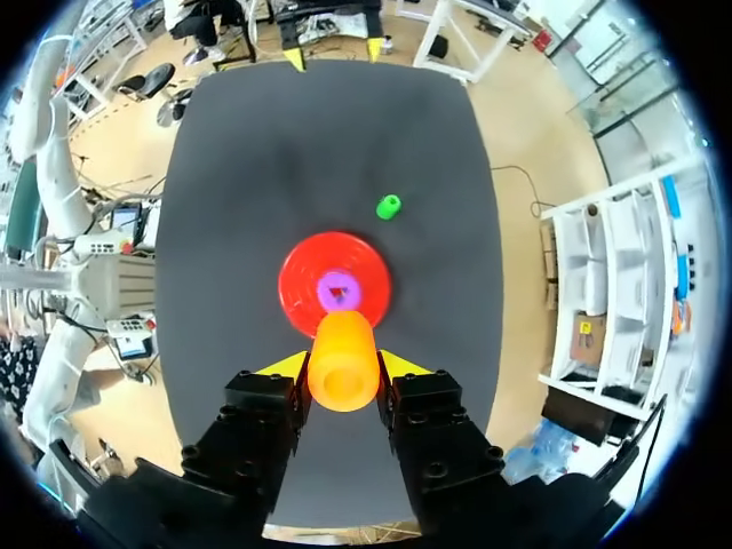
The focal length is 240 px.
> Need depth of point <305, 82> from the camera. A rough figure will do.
Estimated at 402 mm.
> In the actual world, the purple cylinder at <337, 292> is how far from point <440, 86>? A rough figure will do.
Just about 522 mm.
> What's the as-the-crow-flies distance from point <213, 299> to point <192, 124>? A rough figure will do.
The distance is about 390 mm.
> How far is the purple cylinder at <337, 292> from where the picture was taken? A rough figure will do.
Close to 353 mm.
